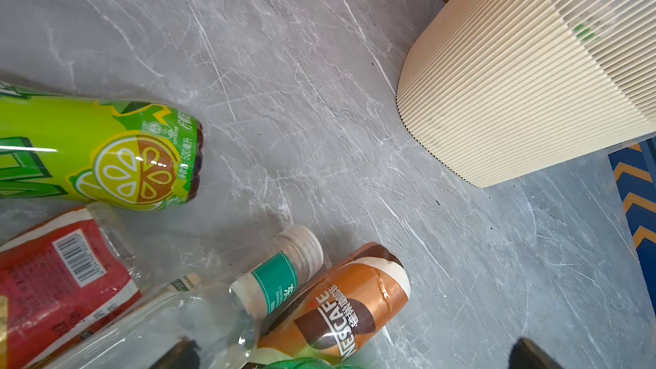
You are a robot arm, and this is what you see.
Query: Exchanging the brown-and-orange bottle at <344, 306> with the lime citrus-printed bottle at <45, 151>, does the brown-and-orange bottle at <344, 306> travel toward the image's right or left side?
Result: left
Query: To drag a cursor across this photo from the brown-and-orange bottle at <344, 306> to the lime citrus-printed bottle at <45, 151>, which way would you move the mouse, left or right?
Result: left
